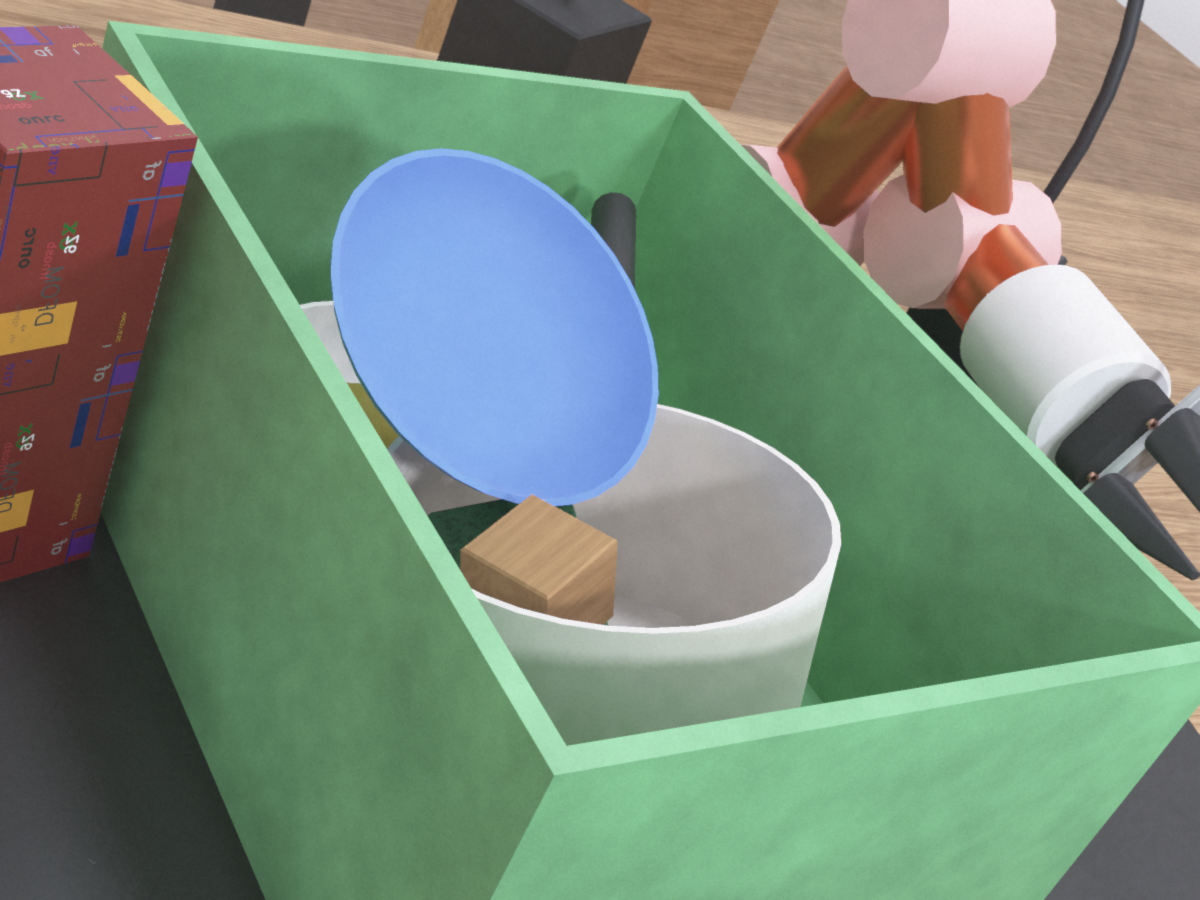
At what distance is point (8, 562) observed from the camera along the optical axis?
25.04 inches

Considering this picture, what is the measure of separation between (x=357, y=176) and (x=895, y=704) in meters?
0.392

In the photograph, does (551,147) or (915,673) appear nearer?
(915,673)

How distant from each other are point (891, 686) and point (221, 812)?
0.298 metres

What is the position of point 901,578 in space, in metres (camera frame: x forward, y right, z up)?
(0.722, 0.131, -0.056)

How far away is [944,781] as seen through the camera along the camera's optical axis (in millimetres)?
546

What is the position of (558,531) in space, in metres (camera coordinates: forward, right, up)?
(0.572, -0.014, -0.028)

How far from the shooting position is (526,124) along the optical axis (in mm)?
795

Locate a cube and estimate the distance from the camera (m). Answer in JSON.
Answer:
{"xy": [544, 563], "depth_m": 0.560}

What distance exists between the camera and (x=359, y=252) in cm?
61.7

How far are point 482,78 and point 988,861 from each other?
409 mm

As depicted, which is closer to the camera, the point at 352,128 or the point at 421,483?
the point at 421,483

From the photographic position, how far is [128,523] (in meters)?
0.667

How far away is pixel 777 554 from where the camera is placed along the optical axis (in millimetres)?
653

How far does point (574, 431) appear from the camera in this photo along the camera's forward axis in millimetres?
656

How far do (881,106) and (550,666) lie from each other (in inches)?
14.82

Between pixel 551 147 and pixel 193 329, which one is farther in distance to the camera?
pixel 551 147

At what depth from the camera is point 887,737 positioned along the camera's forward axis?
50.3 centimetres
